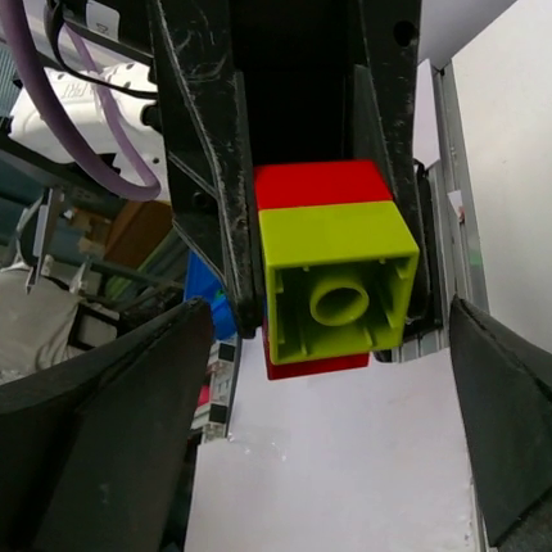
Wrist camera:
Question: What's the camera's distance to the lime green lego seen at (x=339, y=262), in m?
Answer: 0.103 metres

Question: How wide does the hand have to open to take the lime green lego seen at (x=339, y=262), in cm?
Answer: 3.2 centimetres

